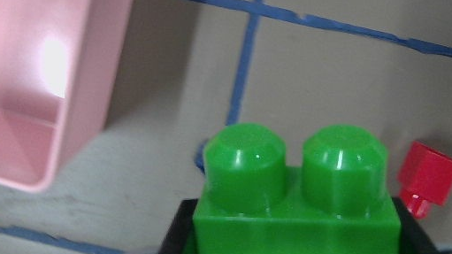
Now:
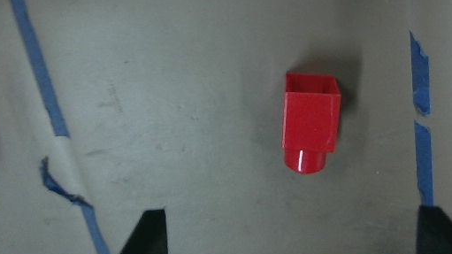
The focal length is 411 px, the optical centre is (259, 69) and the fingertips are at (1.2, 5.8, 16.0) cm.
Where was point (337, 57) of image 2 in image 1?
out of view
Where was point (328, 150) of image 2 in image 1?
[438, 203]
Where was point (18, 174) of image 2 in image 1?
[177, 144]
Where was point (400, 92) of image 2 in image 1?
out of view
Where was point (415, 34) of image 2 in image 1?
out of view
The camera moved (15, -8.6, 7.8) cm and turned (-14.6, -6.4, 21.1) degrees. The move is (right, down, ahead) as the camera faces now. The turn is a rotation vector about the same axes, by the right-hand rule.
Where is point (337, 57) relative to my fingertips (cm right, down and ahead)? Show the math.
In image 1: out of view, so can't triangulate
Depth by eye ≈ 25.1 cm
Right of the camera = (x − centre x) × depth ÷ focal length = (337 − 259) × 25.1 ÷ 411 = 4.8 cm
Down from the camera = (y − centre y) × depth ÷ focal length = (57 − 69) × 25.1 ÷ 411 = -0.7 cm
From the fingertips = (right, down, depth) − fingertips = (4.8, -0.7, 25.1) − (1.2, 5.8, 16.0) = (3.6, -6.5, 9.1) cm
Would closing now pinch that exact spot? no
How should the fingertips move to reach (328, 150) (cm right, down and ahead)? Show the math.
In image 1: (438, 203)
Lens distortion: small
Without the rotation = (438, 203) rotated by (14.6, 6.4, -21.1) degrees = (508, 18)
Shift in x = 508 − 328 = 180 px
Pixels from centre = 508 − 259 = 249 px
Depth = (focal length × move right − pixels from centre × move ahead) ÷ shift = (411 × 15 − 249 × 7.8) ÷ 180 = (6165 − 1942.2) ÷ 180 = 4222.8 ÷ 180 = 23.5 cm
Right of the camera = (x − centre x) × depth ÷ focal length = (328 − 259) × 23.5 ÷ 411 = 3.9 cm
Down from the camera = (y − centre y) × depth ÷ focal length = (150 − 69) × 23.5 ÷ 411 = 4.6 cm
From the fingertips = (right, down, depth) − fingertips = (3.9, 4.6, 23.5) − (1.2, 5.8, 16.0) = (2.7, -1.2, 7.5) cm
Would closing now pinch that exact spot? no
